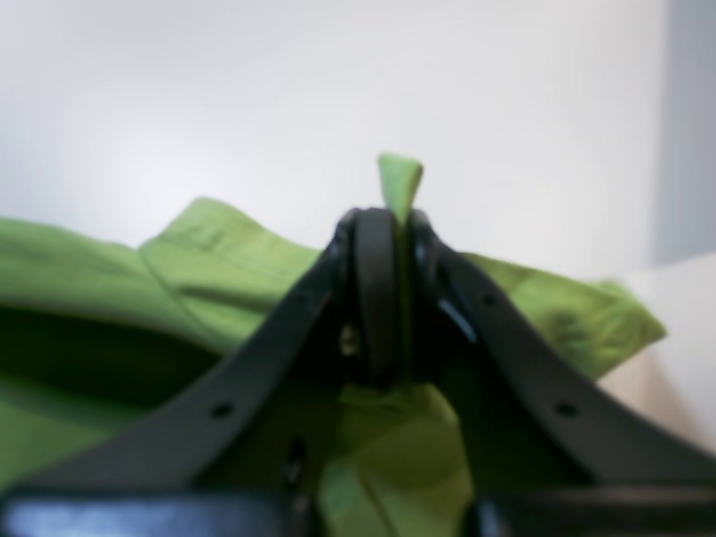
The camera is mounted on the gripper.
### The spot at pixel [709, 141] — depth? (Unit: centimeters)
The depth is 22.2 cm.

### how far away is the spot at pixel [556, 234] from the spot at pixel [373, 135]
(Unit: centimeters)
Just about 11.3 cm.

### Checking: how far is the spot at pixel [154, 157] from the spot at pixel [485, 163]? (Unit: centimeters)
approx 17.7 cm

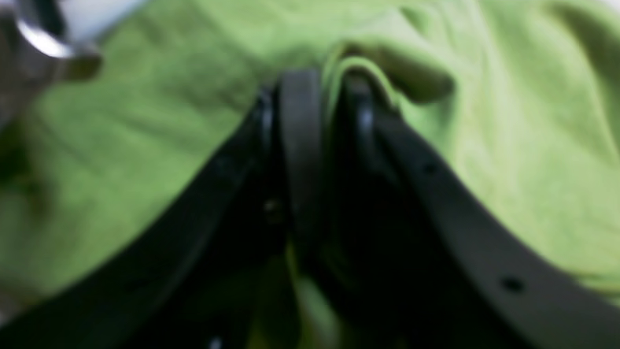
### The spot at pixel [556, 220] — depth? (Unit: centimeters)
The depth is 16.1 cm.

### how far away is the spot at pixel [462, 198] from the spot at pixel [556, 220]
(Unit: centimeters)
Just about 11.1 cm.

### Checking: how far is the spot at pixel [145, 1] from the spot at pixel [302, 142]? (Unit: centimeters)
approx 10.4 cm

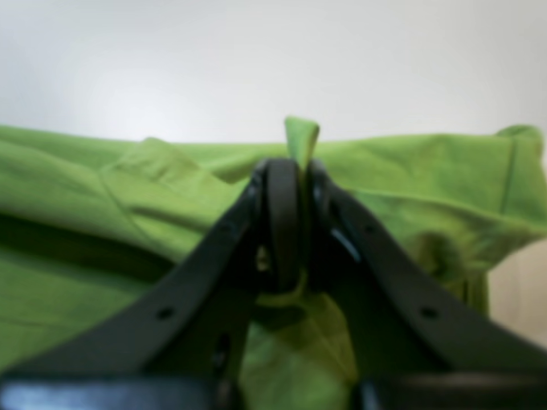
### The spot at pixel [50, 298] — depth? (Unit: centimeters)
The depth is 15.8 cm.

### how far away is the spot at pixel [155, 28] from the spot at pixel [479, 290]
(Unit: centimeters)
Just about 24.3 cm.

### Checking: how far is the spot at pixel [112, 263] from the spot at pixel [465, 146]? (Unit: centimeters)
approx 17.8 cm

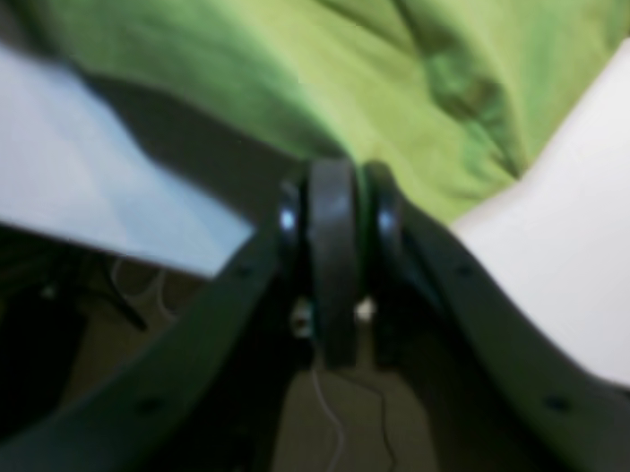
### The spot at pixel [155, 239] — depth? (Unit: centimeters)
The depth is 16.8 cm.

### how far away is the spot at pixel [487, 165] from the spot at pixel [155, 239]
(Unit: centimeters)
Just about 11.6 cm.

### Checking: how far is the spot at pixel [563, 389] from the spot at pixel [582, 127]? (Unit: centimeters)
approx 17.2 cm

